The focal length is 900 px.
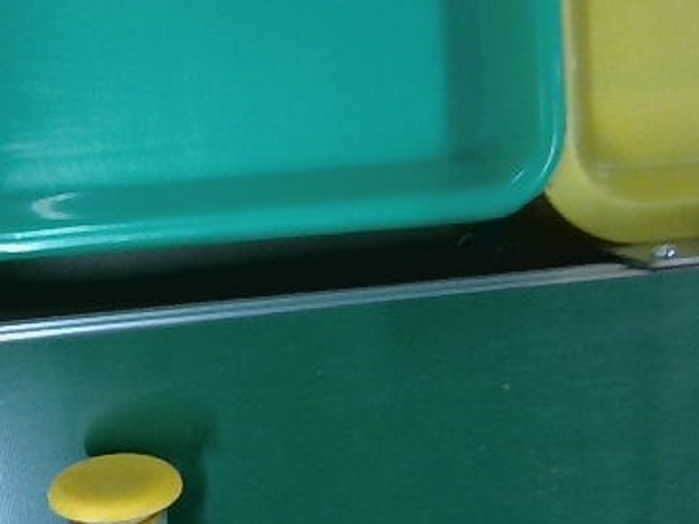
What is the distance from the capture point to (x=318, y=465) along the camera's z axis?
0.28m

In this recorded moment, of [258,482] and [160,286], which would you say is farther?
[160,286]

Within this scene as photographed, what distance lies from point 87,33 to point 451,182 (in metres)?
0.14

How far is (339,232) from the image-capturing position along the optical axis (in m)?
0.33

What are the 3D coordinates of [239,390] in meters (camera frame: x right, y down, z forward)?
(-0.033, 0.039, 0.270)

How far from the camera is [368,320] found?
27.0cm

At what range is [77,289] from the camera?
1.084ft

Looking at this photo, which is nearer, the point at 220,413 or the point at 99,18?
the point at 220,413

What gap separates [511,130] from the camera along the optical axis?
0.31 m

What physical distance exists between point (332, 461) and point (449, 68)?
0.468 feet

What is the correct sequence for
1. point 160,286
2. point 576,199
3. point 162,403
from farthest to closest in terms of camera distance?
point 160,286 > point 576,199 > point 162,403

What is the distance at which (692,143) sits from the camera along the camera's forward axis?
33.6 centimetres

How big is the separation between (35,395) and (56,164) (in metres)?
0.09

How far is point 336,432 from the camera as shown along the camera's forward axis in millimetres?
274

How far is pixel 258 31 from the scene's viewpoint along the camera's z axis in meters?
0.32

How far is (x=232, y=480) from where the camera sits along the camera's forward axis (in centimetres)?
27.4

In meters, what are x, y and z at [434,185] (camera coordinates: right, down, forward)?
(0.028, -0.026, 0.308)

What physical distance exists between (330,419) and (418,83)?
0.12 meters

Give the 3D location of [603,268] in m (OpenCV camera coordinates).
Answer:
(0.078, 0.002, 0.286)

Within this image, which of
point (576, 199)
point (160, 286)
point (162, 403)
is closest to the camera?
point (162, 403)

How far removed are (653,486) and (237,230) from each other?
0.15m

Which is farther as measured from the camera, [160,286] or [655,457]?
[160,286]

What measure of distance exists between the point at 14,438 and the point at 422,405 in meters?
0.13
